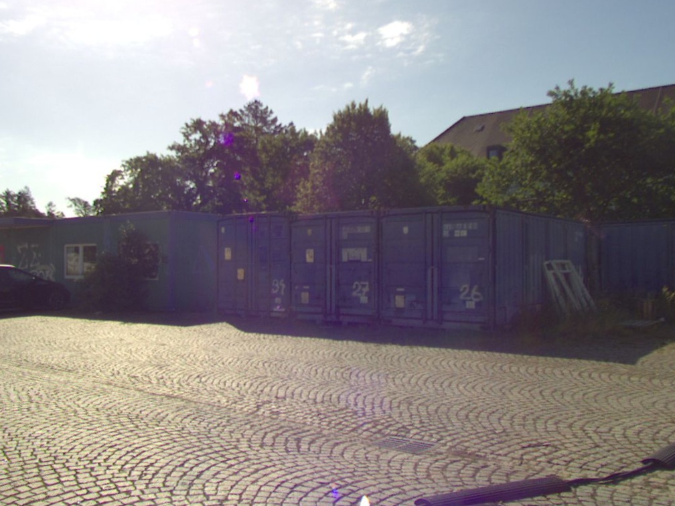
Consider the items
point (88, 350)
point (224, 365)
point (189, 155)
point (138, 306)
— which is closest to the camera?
point (224, 365)

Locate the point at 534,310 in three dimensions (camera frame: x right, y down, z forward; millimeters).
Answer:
(4341, 1244, 15583)

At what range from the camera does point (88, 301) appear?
65.2 ft

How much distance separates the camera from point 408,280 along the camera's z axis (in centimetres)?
1463

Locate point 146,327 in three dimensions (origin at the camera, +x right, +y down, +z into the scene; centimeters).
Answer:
(-495, 188, 1682)

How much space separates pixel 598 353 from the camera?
12.0m

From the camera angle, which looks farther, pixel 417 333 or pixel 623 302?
pixel 623 302

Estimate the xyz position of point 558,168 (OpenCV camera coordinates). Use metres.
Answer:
(11.17, -4.23, 35.94)

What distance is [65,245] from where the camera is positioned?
22.2 metres

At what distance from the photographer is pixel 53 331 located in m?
16.0

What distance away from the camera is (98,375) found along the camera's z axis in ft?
32.2

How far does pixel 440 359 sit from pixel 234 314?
7633 mm

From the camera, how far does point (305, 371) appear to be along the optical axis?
10121 mm

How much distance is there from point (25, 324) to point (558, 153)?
23.0 meters

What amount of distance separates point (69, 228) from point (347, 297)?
456 inches

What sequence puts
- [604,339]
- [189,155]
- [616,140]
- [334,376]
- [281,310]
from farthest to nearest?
[189,155], [616,140], [281,310], [604,339], [334,376]

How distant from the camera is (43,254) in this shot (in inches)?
897

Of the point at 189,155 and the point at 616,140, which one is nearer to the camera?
the point at 616,140

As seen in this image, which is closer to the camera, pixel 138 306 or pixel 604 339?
pixel 604 339

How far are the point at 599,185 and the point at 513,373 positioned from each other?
912 inches

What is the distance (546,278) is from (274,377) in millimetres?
8850

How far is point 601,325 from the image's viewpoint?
46.8 ft

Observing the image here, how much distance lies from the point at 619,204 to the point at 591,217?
3895 millimetres
